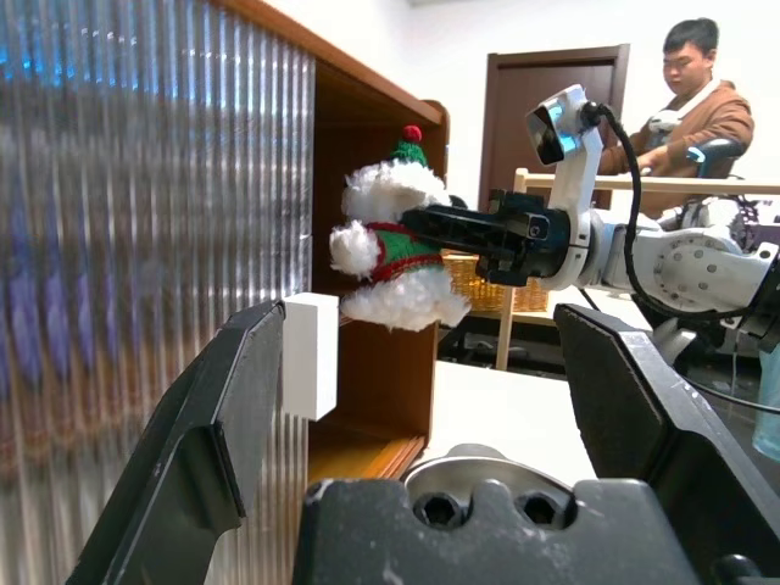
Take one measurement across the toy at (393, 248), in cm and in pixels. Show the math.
Actual size ≈ 12.2 cm
Endpoints: (378, 164), (408, 329)
Size in pixels = √((408 − 378)² + (329 − 164)²) = 168 px
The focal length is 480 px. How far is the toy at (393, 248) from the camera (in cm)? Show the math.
Depth = focal length × actual size ÷ size in pixels = 480 × 12.2 ÷ 168 = 34.9 cm
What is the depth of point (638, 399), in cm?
7.5
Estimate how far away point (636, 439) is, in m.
0.074
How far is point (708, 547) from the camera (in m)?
0.064
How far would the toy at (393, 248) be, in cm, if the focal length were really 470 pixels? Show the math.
Depth = focal length × actual size ÷ size in pixels = 470 × 12.2 ÷ 168 = 34.1 cm
